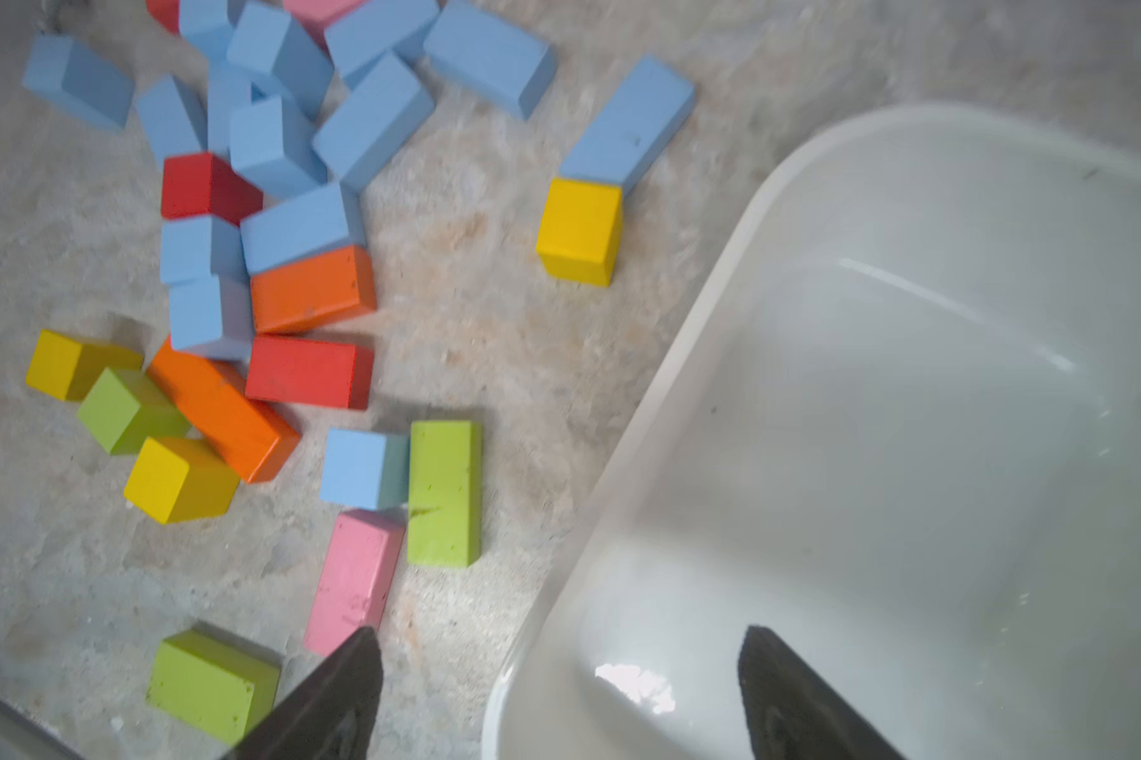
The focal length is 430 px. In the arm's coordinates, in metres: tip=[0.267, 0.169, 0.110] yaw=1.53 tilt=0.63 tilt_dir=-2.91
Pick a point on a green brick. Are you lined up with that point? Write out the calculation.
Green brick: at (445, 444)
Going straight down, the gripper lands at: (602, 561)
Error right in the picture ≈ -0.072 m
Error up in the picture ≈ 0.046 m
Picture right, in the arm's axes = (cos(yaw), sin(yaw)) = (cos(1.53), sin(1.53)) = (0.041, 0.999)
Picture up, in the arm's axes = (-sin(yaw), cos(yaw)) = (-0.999, 0.041)
Move = error right × picture right + error up × picture up = -0.072 × (0.041, 0.999) + 0.046 × (-0.999, 0.041) = (-0.049, -0.070) m
Goal = tip + move = (0.267, 0.169) + (-0.049, -0.070) = (0.218, 0.099) m
Distance to move = √((-0.049)² + (-0.070)²) = 0.085 m
Lined up (within 0.02 m)? 0.085 ≥ 0.02, so no
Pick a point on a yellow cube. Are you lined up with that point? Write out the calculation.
Yellow cube: at (580, 222)
Going straight down, the gripper lands at: (602, 561)
Error right in the picture ≈ -0.006 m
Error up in the picture ≈ 0.132 m
Picture right, in the arm's axes = (cos(yaw), sin(yaw)) = (cos(1.53), sin(1.53)) = (0.041, 0.999)
Picture up, in the arm's axes = (-sin(yaw), cos(yaw)) = (-0.999, 0.041)
Move = error right × picture right + error up × picture up = -0.006 × (0.041, 0.999) + 0.132 × (-0.999, 0.041) = (-0.132, -0.001) m
Goal = tip + move = (0.267, 0.169) + (-0.132, -0.001) = (0.135, 0.168) m
Distance to move = √((-0.132)² + (-0.001)²) = 0.132 m
Lined up (within 0.02 m)? 0.132 ≥ 0.02, so no
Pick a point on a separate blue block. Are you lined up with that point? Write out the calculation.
Separate blue block: at (483, 52)
Going straight down, the gripper lands at: (602, 561)
Error right in the picture ≈ -0.057 m
Error up in the picture ≈ 0.228 m
Picture right, in the arm's axes = (cos(yaw), sin(yaw)) = (cos(1.53), sin(1.53)) = (0.041, 0.999)
Picture up, in the arm's axes = (-sin(yaw), cos(yaw)) = (-0.999, 0.041)
Move = error right × picture right + error up × picture up = -0.057 × (0.041, 0.999) + 0.228 × (-0.999, 0.041) = (-0.230, -0.048) m
Goal = tip + move = (0.267, 0.169) + (-0.230, -0.048) = (0.037, 0.121) m
Distance to move = √((-0.230)² + (-0.048)²) = 0.235 m
Lined up (within 0.02 m)? 0.235 ≥ 0.02, so no
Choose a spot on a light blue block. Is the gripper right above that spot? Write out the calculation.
Light blue block: at (648, 108)
Going straight down, the gripper lands at: (602, 561)
Error right in the picture ≈ 0.022 m
Error up in the picture ≈ 0.189 m
Picture right, in the arm's axes = (cos(yaw), sin(yaw)) = (cos(1.53), sin(1.53)) = (0.041, 0.999)
Picture up, in the arm's axes = (-sin(yaw), cos(yaw)) = (-0.999, 0.041)
Move = error right × picture right + error up × picture up = 0.022 × (0.041, 0.999) + 0.189 × (-0.999, 0.041) = (-0.188, 0.030) m
Goal = tip + move = (0.267, 0.169) + (-0.188, 0.030) = (0.079, 0.199) m
Distance to move = √((-0.188)² + 0.030²) = 0.190 m
Lined up (within 0.02 m)? 0.190 ≥ 0.02, so no
